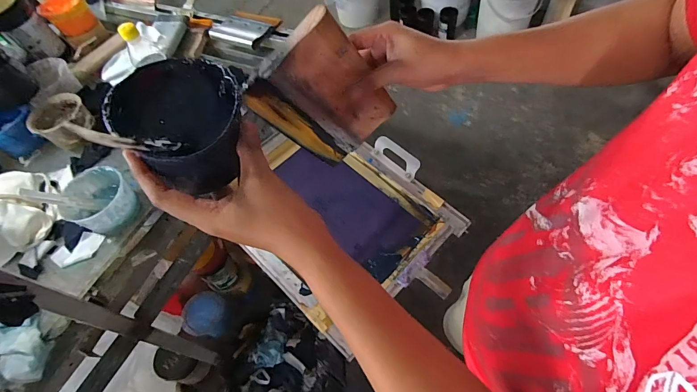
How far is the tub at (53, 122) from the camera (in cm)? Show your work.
Endpoints: (29, 114), (85, 145)
Physical span ~ 14.3 cm
Span in the image = sqrt((85 - 29)**2 + (145 - 114)**2) = 64 px
Focal length ~ 360 px
Distance = focal length * physical span / span in the image = 360 * 14.3 / 64 = 80.4 cm
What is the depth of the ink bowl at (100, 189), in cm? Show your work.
Endpoints: (57, 206), (139, 206)
Physical span ~ 15.5 cm
Span in the image = 139 - 57 = 82 px
Distance = focal length * physical span / span in the image = 360 * 15.5 / 82 = 68.0 cm
